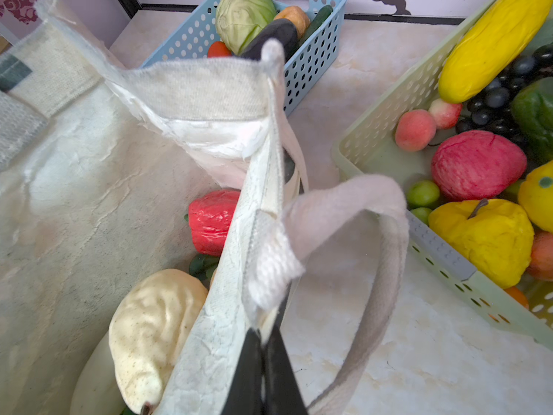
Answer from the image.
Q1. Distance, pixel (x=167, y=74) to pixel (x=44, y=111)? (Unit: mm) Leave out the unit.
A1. 83

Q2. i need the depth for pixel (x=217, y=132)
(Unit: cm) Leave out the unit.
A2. 11.5

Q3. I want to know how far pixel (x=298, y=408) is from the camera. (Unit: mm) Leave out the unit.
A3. 61

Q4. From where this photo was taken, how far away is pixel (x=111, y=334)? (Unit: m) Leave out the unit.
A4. 0.153

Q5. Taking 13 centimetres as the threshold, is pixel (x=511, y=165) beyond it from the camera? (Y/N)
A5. Y.

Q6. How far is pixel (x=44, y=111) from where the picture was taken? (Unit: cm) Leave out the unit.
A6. 11.9

